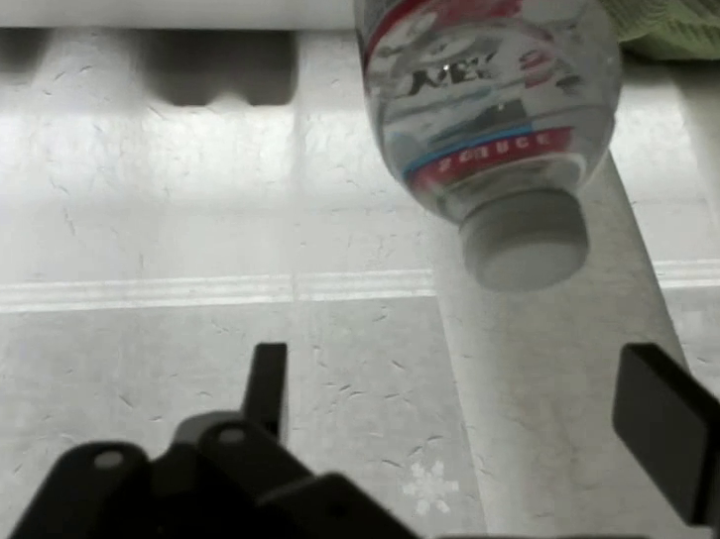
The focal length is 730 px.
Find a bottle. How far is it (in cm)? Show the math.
Pixel: (490, 53)
Endpoints: (371, 119), (620, 84)
Apparent size = sqrt((620 - 371)^2 + (119 - 84)^2) = 251 px
Real size: about 5.9 cm
Depth = focal length * real size / apparent size = 730 * 5.9 / 251 = 17.2 cm
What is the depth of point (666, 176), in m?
0.33
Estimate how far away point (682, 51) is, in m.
0.34
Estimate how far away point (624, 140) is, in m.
0.34
